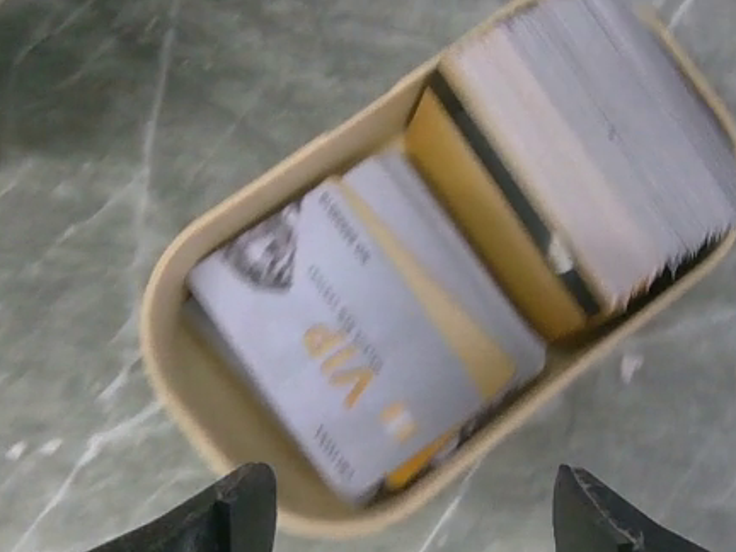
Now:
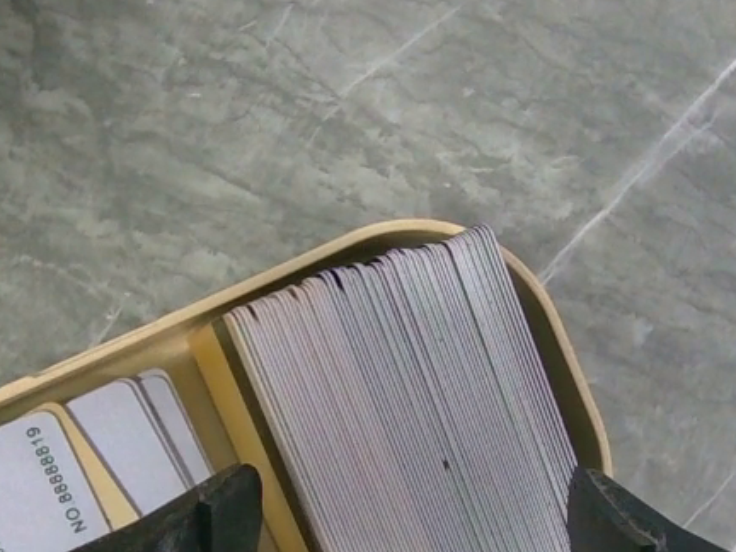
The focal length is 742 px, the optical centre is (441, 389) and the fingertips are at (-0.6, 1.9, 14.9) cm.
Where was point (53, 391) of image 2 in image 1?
[330, 168]
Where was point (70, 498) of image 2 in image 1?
[356, 237]
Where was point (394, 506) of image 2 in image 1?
[582, 167]
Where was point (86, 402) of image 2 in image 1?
[353, 175]
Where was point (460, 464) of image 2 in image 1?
[621, 130]
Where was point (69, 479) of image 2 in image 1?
[352, 224]
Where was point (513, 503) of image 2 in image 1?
[666, 151]
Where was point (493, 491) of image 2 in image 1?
[650, 145]
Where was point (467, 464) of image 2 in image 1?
[626, 130]
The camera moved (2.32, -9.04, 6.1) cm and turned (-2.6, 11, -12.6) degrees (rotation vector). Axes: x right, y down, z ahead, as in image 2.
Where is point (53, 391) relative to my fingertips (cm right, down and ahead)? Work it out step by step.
Match in image 1: (330, 168)
Lens distortion: small
With the camera's turn undone = (330, 168) rotated by (2.6, -11, 12.6) degrees = (235, 84)
Shift in y = 84 - 391 = -307 px
Pixels from centre = 84 - 389 = -305 px
Depth = (focal length * move down - pixels from centre * move ahead) / shift = (742 * (-9.04) - (-305) * 6.1) / (-307) = (-6707.68 - (-1860.5)) / (-307) = -4847.18 / (-307) = 15.8 cm
Right of the camera = (x - centre x) * depth / focal length = (53 - 441) * 15.8 / 742 = -8.3 cm
Down from the camera = (y - centre y) * depth / focal length = (391 - 389) * 15.8 / 742 = 0.0 cm
From the fingertips = (right, down, depth) - fingertips = (-8.3, 0.0, 15.8) - (-0.6, 1.9, 14.9) = (-7.7, -1.9, 0.9) cm
Is that point where the fingertips would close? no
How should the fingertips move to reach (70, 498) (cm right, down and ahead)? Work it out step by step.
Match in image 1: (356, 237)
Lens distortion: small
With the camera's turn undone = (356, 237) rotated by (2.6, -11, 12.6) degrees = (247, 164)
Shift in y = 164 - 498 = -334 px
Pixels from centre = 164 - 389 = -225 px
Depth = (focal length * move down - pixels from centre * move ahead) / shift = (742 * (-9.04) - (-225) * 6.1) / (-334) = (-6707.68 - (-1372.5)) / (-334) = -5335.18 / (-334) = 16.0 cm
Right of the camera = (x - centre x) * depth / focal length = (70 - 441) * 16.0 / 742 = -8.0 cm
Down from the camera = (y - centre y) * depth / focal length = (498 - 389) * 16.0 / 742 = 2.4 cm
From the fingertips = (right, down, depth) - fingertips = (-8.0, 2.4, 16.0) - (-0.6, 1.9, 14.9) = (-7.4, 0.5, 1.1) cm
Is that point where the fingertips would close? no
